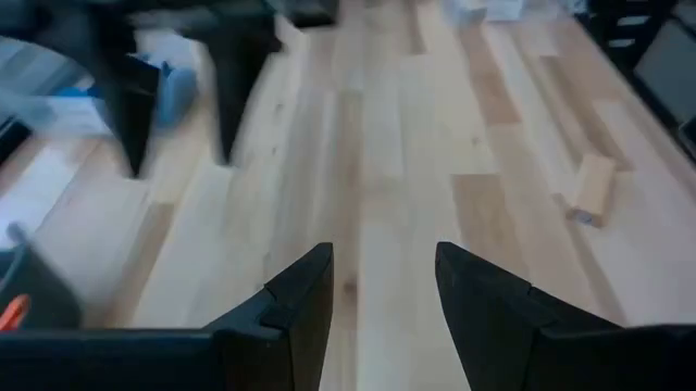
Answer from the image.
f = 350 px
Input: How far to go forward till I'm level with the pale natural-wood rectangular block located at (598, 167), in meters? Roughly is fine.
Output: 0.22
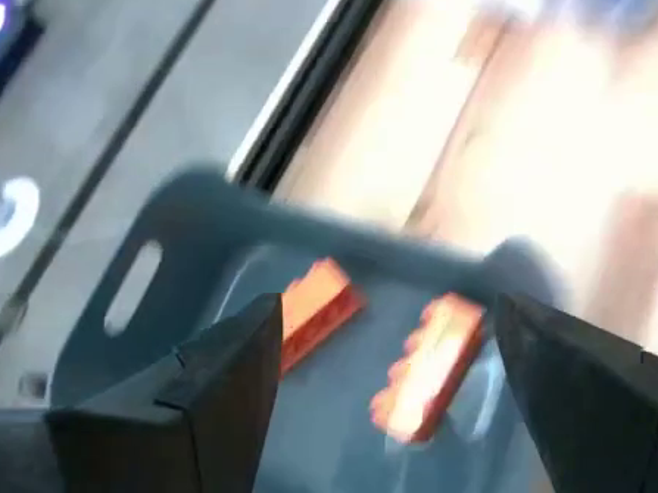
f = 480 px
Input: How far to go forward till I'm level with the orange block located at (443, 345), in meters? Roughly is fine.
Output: 0.09
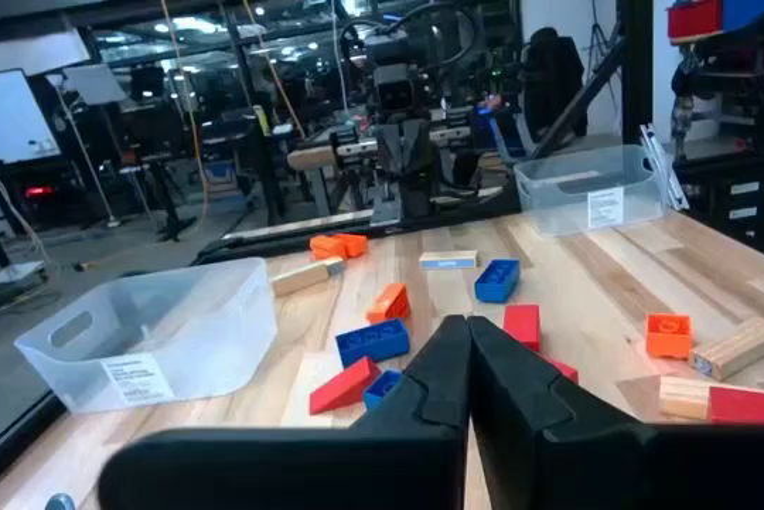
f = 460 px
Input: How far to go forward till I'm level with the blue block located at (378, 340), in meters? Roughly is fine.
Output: 0.23
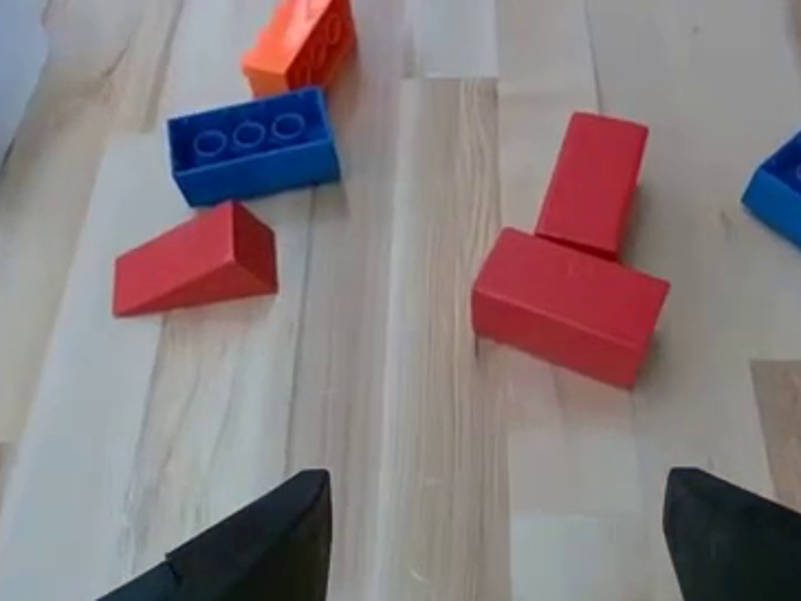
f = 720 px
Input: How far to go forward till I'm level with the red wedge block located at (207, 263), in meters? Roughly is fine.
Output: 0.16
